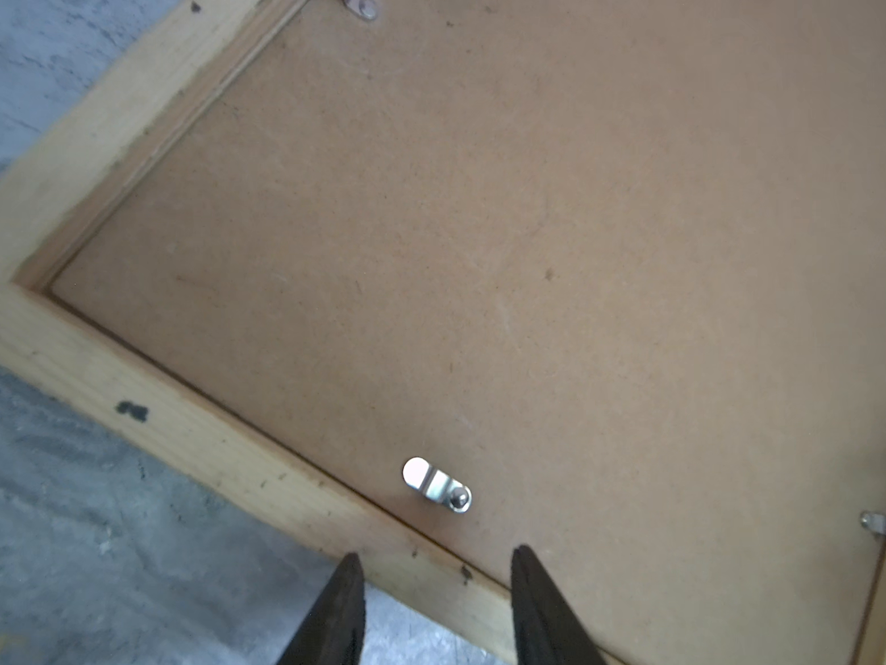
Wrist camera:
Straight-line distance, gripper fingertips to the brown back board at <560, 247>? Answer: approx. 10.4 cm
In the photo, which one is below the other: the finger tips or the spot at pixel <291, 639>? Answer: the spot at pixel <291, 639>
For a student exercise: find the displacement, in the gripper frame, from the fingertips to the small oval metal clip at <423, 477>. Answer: left: 0.3 cm, up: 0.6 cm, forward: 2.4 cm
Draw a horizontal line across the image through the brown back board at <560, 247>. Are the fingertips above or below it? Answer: below
